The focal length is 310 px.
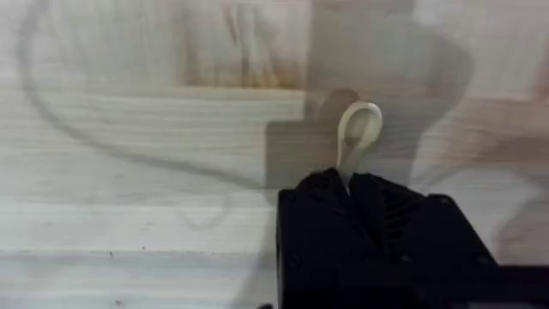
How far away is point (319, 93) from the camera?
0.663 ft

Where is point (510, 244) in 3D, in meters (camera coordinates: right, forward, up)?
(0.214, 0.279, -0.077)

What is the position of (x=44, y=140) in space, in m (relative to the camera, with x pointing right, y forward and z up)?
(-0.155, 0.213, 0.012)

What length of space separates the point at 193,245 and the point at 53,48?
0.173 meters

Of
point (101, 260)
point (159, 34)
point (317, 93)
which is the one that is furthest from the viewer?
point (101, 260)

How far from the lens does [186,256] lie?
10.65 inches

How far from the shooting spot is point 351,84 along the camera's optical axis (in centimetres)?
20.0

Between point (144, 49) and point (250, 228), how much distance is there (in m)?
0.154

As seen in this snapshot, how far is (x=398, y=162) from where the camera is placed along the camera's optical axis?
23.3 centimetres

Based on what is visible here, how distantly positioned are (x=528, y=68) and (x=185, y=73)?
0.216 metres

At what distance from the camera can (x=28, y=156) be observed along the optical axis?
0.219 metres

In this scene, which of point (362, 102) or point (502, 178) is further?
point (502, 178)

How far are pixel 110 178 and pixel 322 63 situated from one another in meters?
0.171

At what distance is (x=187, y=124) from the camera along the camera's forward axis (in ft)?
0.691

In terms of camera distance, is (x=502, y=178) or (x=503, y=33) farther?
(x=502, y=178)

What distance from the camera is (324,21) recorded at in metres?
0.178

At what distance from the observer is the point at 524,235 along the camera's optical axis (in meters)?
0.275

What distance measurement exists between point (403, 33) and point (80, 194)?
0.250 m

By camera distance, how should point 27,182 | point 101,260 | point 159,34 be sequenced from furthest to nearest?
point 101,260 → point 27,182 → point 159,34

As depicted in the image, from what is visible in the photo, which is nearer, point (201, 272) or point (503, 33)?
point (503, 33)

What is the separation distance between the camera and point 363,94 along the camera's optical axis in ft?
0.669

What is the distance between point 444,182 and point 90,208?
0.276 meters

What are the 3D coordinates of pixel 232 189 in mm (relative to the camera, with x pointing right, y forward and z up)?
(-31, 239, -24)
